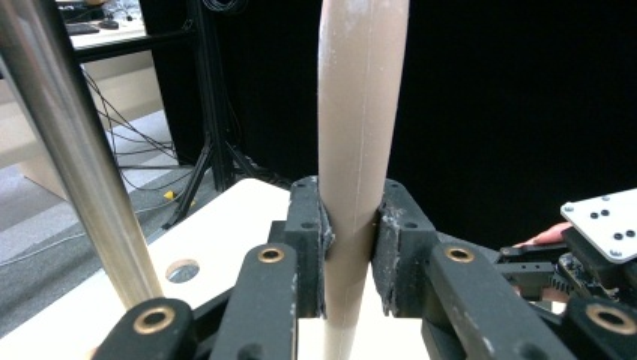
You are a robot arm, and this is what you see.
> Distance of the point at x=134, y=248 from the lens?
Depth: 0.131 meters.
> Camera-to-point at x=579, y=95 range?
Roughly 0.789 meters from the viewpoint.
> Give me the difference in range between the point at x=302, y=131 and the point at x=331, y=53, the first being farther.
About 1.218 meters further away.
> Which is closer: the point at x=440, y=285, the point at x=310, y=23?
Should be the point at x=440, y=285.
> In the actual world, the point at x=265, y=146 is how far from the point at x=134, y=248?
About 1.338 meters.
> Work out how far the point at x=265, y=146 is from the camera's viewpoint.
Roughly 1.448 meters.
